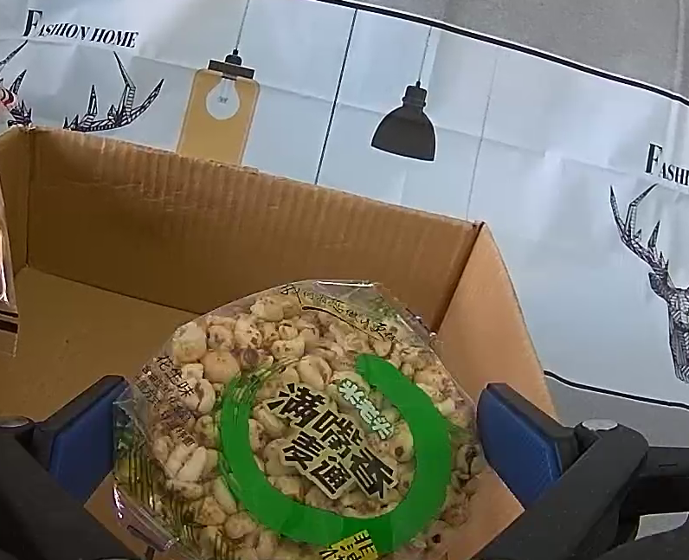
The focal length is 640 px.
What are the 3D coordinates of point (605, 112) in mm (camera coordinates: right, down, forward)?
(252, -157, 570)

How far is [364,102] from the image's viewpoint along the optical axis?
1.870 feet

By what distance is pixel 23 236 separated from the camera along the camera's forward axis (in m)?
0.37

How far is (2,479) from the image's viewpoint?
7.5 centimetres

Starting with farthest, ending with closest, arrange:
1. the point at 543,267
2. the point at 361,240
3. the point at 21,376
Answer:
the point at 543,267
the point at 361,240
the point at 21,376

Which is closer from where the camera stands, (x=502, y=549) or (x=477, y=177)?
(x=502, y=549)

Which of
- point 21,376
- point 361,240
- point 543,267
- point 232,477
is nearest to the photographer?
point 232,477

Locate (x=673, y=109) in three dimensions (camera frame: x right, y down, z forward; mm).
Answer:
(332, -165, 571)

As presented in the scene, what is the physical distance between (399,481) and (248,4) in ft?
1.71

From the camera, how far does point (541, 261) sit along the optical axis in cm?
56.8

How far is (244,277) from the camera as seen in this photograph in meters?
0.39

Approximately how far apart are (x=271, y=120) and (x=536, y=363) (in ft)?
1.27

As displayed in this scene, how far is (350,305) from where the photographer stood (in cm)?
15.0

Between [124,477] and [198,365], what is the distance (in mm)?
27

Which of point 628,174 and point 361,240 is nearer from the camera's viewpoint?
point 361,240

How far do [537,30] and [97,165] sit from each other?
0.42m

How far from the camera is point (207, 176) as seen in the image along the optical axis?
1.149 ft

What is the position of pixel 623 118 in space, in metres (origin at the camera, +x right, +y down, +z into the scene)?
(0.272, -0.152, 0.571)

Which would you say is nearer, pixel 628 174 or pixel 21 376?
pixel 21 376

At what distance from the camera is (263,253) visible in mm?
375

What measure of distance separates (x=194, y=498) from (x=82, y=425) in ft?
0.08

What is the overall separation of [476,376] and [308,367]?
20.3 cm

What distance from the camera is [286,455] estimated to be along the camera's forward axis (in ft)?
0.40
